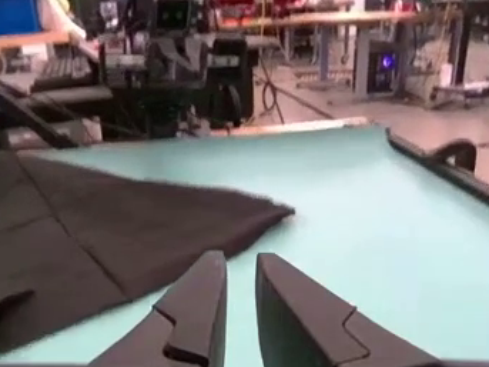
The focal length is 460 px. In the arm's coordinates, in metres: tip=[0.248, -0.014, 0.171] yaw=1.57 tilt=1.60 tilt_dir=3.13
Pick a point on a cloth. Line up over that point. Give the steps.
Cloth: pixel (20, 242)
Spot straight below the gripper: below the image
Gap right in the image ≈ -0.201 m
Gap up in the image ≈ 0.338 m
Image right, in the arm's axes = (cos(yaw), sin(yaw)) = (cos(1.57), sin(1.57)) = (0.001, 1.000)
Image up, in the arm's axes = (-sin(yaw), cos(yaw)) = (-1.000, 0.001)
Move = gap right · image right + gap up · image up = -0.201 · (0.001, 1.000) + 0.338 · (-1.000, 0.001) = (-0.338, -0.201) m
Goal = tip + move = (0.248, -0.014) + (-0.338, -0.201) = (-0.090, -0.215) m
Length of the move = √((-0.338)² + (-0.201)²) = 0.393 m
Lined up to begin with (within 0.02 m)? 0.393 ≥ 0.02, so no
